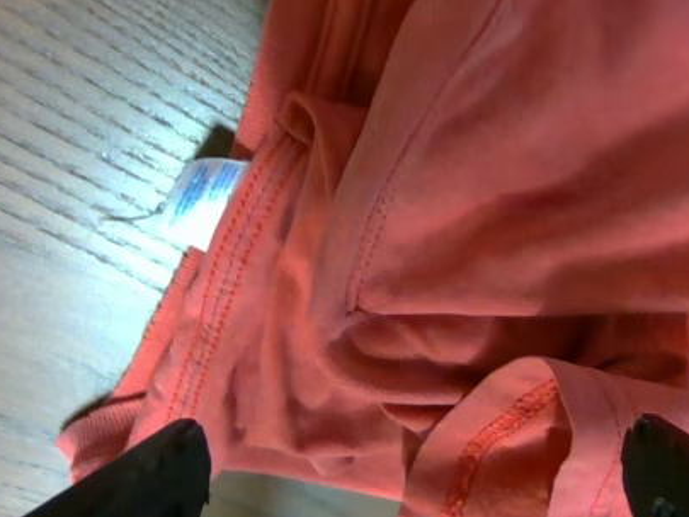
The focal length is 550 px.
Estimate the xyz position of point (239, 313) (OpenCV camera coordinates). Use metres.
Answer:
(-0.029, 0.016, 0.163)

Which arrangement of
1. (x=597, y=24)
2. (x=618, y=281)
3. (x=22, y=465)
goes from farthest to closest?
(x=22, y=465), (x=618, y=281), (x=597, y=24)

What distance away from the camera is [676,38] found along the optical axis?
0.423ft

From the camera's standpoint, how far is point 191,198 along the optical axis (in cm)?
16.3

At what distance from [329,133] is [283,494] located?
15.6cm

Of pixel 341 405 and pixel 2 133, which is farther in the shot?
pixel 341 405

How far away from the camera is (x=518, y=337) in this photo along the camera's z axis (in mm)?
162

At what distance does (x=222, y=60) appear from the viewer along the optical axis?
14.6 cm

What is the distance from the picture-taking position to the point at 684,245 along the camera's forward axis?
0.147 meters

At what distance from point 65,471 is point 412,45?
0.637ft

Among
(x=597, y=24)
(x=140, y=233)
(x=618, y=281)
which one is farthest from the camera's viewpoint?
(x=140, y=233)

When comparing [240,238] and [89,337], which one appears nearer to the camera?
[240,238]

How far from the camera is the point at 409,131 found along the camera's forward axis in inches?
5.01

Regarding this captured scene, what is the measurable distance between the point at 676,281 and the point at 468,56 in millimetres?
89

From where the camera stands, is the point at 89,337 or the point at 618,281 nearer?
the point at 618,281

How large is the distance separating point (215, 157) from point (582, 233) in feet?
0.340

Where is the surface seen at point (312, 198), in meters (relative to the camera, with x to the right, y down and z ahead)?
(-0.008, -0.015, 0.143)

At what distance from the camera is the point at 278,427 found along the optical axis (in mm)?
183

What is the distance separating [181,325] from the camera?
0.558 feet

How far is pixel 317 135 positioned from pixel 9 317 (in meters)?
0.115

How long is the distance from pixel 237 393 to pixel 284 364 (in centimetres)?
2.1

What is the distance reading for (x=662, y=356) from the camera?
15.4 centimetres

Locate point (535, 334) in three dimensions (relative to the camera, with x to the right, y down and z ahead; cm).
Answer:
(5.8, 2.3, 16.2)
